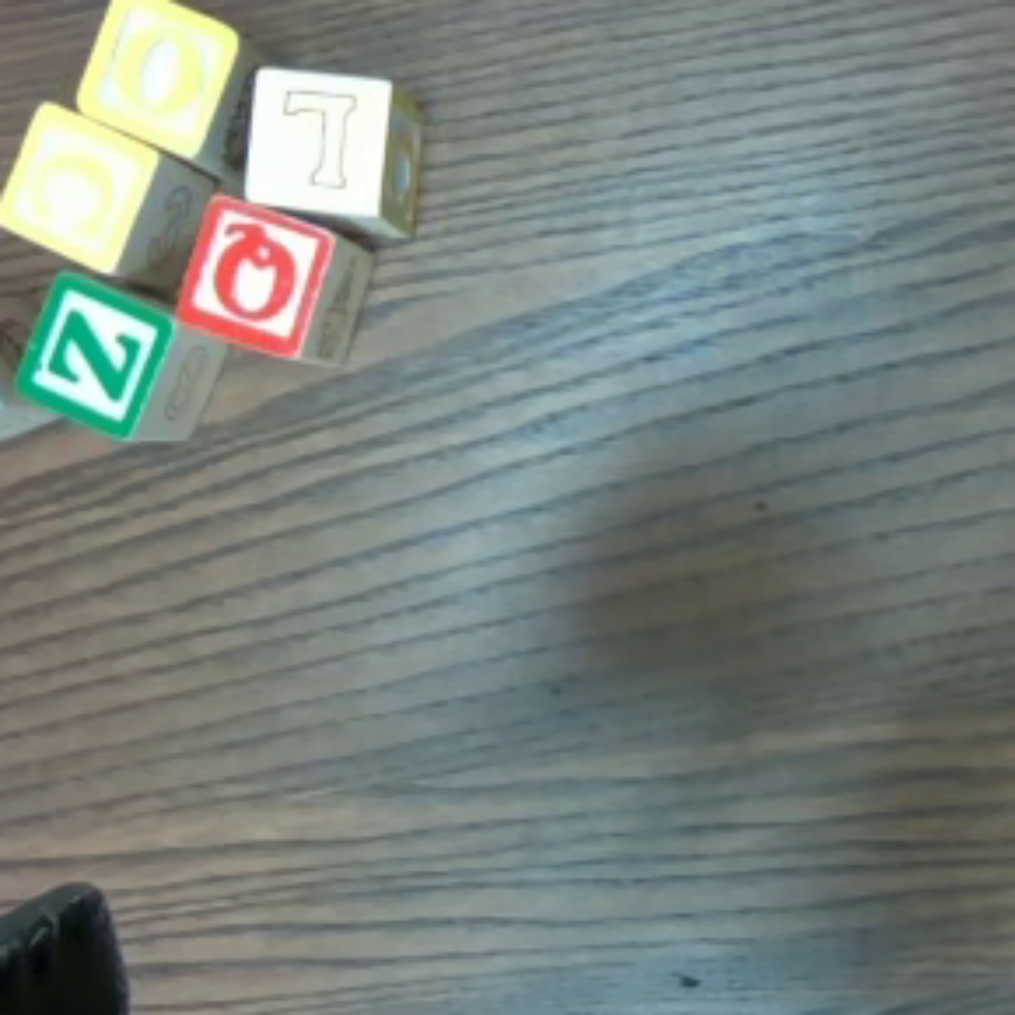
> If a zoomed-in crop is centered on the pale block near 334,159 and I want it on the yellow block near 162,61 instead, which way do I slide the crop, right or left?
left
> Of the two ends of the x-interval covering the yellow block near 162,61 and the pale block near 334,159, which, left or right, is set by the yellow block near 162,61?
left
